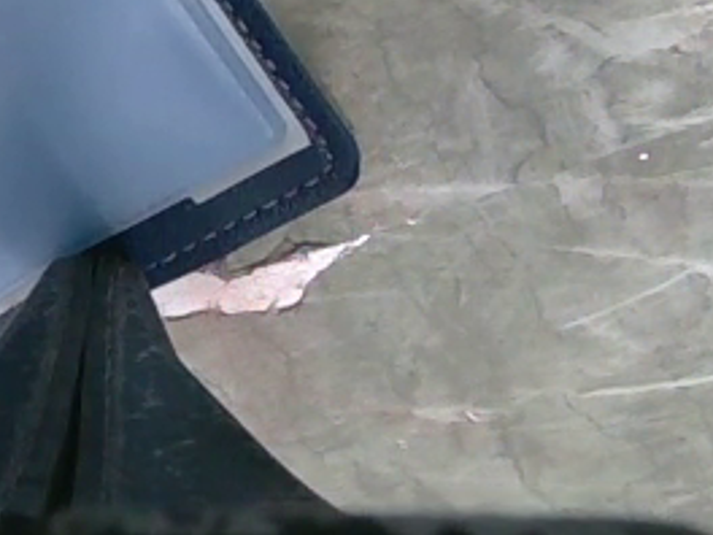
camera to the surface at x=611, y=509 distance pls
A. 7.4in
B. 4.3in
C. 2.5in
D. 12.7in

A. 7.4in

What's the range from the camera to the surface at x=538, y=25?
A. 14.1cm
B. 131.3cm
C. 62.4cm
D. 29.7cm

A. 14.1cm

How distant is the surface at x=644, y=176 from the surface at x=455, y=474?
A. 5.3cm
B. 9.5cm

A. 5.3cm

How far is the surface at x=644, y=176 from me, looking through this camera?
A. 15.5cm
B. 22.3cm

A. 15.5cm

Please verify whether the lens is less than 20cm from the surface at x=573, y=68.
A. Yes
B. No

A. Yes

